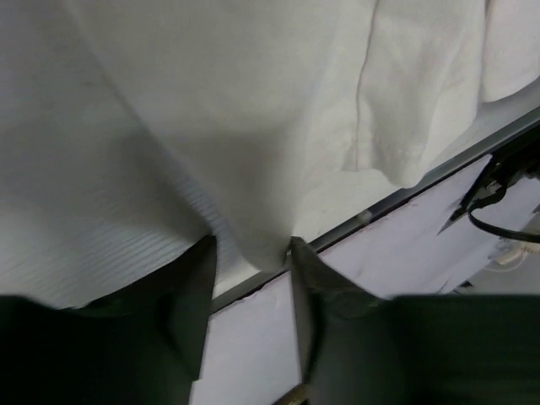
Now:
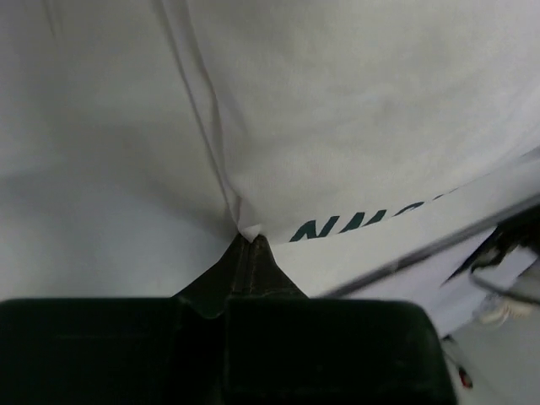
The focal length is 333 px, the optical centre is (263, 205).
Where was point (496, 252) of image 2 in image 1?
[496, 187]
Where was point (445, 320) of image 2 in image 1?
[460, 267]
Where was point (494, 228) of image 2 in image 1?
[488, 157]
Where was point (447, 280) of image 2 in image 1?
[446, 225]
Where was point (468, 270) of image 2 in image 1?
[467, 212]
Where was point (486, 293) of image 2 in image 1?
[499, 233]
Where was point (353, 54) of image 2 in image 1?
out of view
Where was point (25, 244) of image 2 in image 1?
out of view
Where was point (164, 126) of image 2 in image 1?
out of view
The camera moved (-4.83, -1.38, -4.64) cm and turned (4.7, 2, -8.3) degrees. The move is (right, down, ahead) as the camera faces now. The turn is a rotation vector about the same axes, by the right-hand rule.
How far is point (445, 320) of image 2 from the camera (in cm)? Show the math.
Same point in image 1: (460, 267)
Lens distortion: small
With the camera's turn undone = (460, 267) rotated by (-4.7, -2, 8.3) degrees = (436, 321)
Disparity in x = 436 − 445 = -9 px, too small to triangulate
Estimated depth ≈ 66.4 cm
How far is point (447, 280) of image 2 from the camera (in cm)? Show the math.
Same point in image 1: (446, 225)
Lens distortion: small
With the camera's turn undone = (446, 225) rotated by (-4.7, -2, 8.3) degrees = (426, 277)
Disparity in x = 426 − 447 = -21 px
Pixels from centre = 426 − 263 = 163 px
Depth = (focal length × move right − pixels from centre × move ahead) ÷ disparity = (333 × (-4.83) − 163 × (-4.64)) ÷ (-21) = (-1608.39 − (-756.32)) ÷ (-21) = -852.07 ÷ (-21) = 40.6 cm
